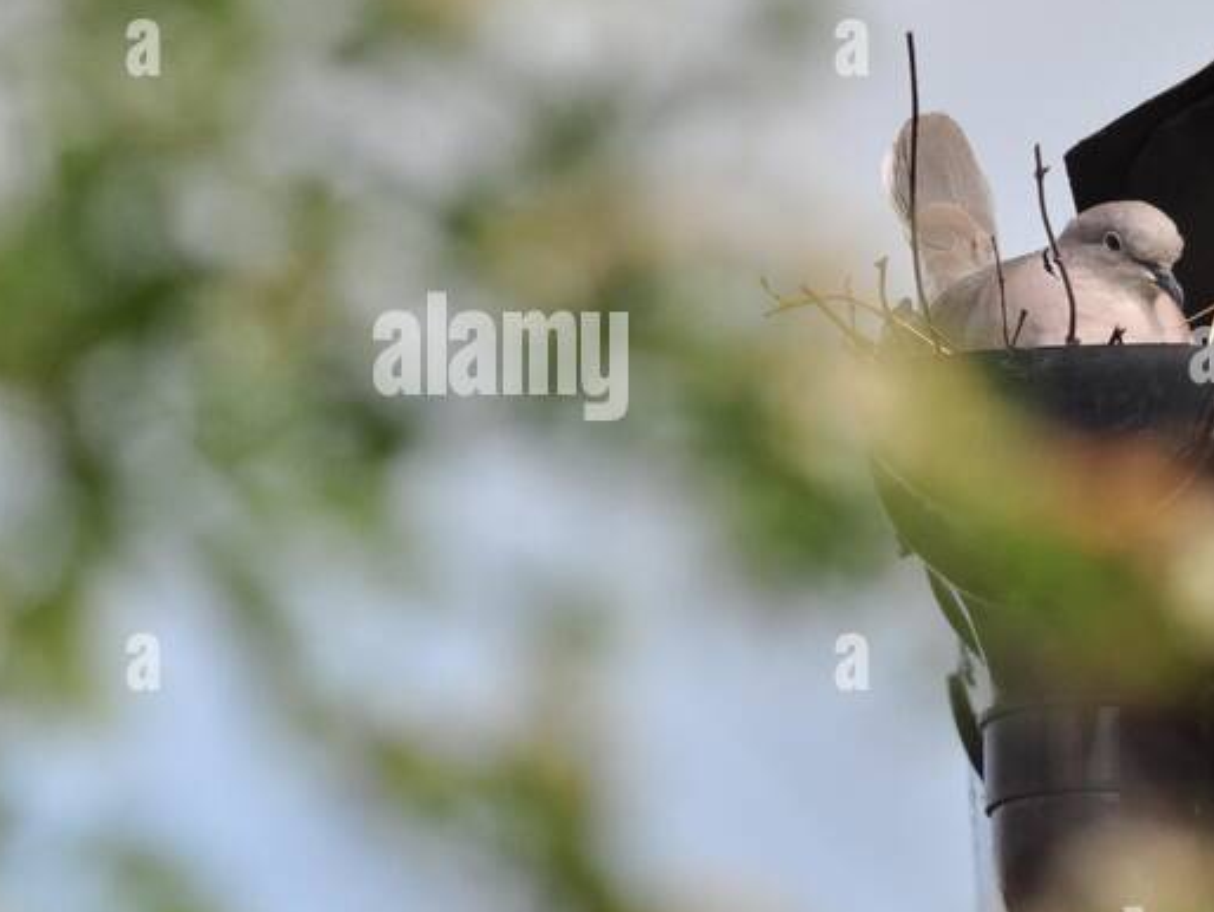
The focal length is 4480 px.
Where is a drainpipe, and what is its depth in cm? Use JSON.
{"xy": [1033, 714], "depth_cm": 135.9}
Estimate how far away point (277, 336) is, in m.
0.89
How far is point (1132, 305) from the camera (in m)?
1.33
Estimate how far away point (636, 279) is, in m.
0.90
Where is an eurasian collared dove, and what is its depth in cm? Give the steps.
Pixel: (1030, 277)
Edge pixels: (886, 192), (1193, 334)
Size in pixels = sqrt((1193 - 886)^2 + (334 - 192)^2) = 338 px
Real size: about 10.1 cm
Distance = focal length * real size / size in pixels = 4480 * 10.1 / 338 = 133.9 cm
